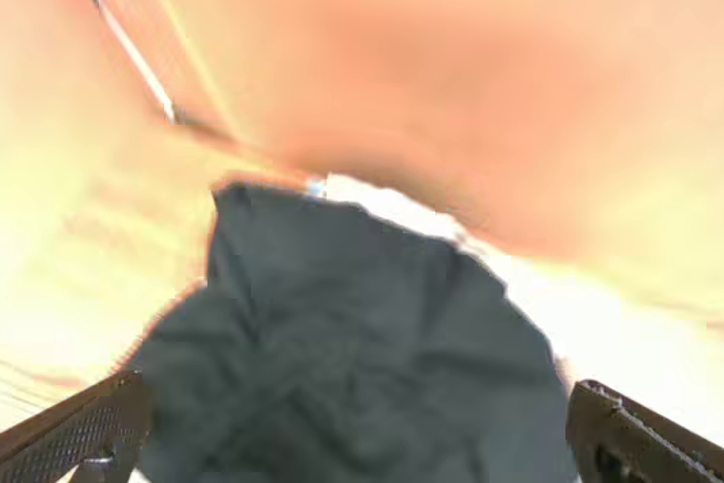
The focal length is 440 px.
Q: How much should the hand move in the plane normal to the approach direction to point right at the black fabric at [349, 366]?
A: 0.006 m left, 0.114 m down
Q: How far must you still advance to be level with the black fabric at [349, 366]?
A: 0.134 m
